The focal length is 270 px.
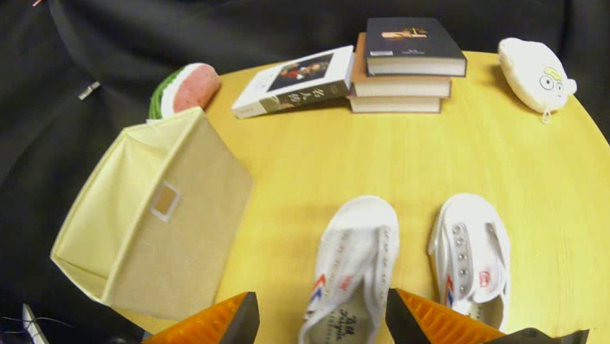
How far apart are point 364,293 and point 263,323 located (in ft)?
0.494

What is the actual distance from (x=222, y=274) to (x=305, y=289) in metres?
0.127

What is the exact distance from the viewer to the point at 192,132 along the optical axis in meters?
0.285

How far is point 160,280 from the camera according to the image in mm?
230

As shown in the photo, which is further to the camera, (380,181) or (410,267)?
(380,181)

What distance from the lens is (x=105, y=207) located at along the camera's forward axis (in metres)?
0.344

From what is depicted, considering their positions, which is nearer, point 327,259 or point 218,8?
point 327,259

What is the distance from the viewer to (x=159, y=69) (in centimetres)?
84.9

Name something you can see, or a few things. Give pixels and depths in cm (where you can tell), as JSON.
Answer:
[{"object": "single white book", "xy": [294, 81], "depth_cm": 50.5}, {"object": "round wooden table", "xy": [526, 153], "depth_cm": 31.3}, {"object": "watermelon-slice plush", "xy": [187, 89], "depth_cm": 60.0}, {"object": "white plush pouch", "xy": [536, 76]}, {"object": "beige fabric storage box", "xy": [156, 219], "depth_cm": 23.3}]

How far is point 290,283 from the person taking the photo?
0.999 feet

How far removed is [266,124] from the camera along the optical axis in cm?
53.6

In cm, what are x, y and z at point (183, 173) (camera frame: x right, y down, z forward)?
(-13.5, 0.0, 27.6)

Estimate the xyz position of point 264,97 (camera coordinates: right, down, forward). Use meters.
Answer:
(-0.082, -0.172, 0.512)

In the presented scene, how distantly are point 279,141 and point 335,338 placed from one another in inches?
15.15

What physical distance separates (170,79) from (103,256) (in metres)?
0.520

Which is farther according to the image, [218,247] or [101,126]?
[101,126]

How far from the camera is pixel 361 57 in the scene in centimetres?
47.0

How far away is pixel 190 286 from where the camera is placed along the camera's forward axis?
27.2cm
